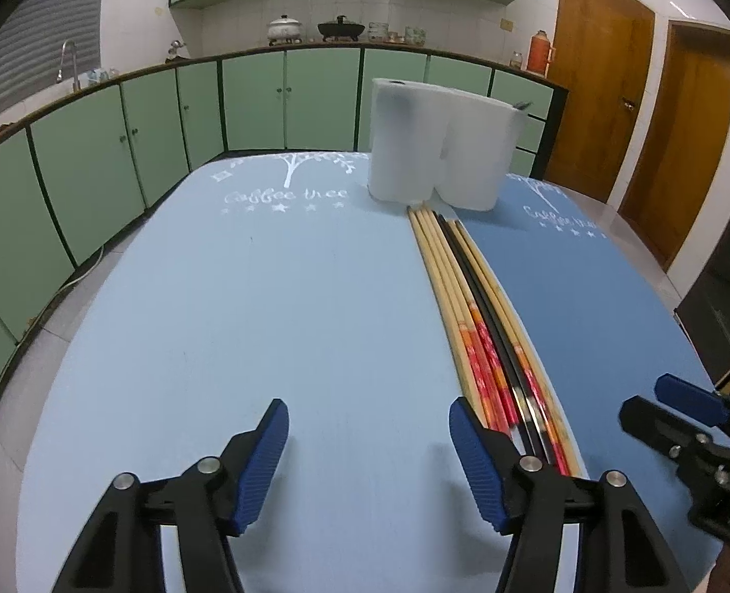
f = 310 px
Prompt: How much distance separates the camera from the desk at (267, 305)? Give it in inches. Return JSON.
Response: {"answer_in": 7.5}

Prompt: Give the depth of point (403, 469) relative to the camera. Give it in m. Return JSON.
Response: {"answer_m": 0.123}

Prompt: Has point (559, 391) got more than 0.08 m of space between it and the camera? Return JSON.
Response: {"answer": true}

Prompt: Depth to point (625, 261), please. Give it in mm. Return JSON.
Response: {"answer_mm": 293}

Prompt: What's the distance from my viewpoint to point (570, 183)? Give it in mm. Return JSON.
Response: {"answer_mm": 2100}

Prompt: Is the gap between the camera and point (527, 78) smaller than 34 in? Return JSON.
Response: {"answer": false}

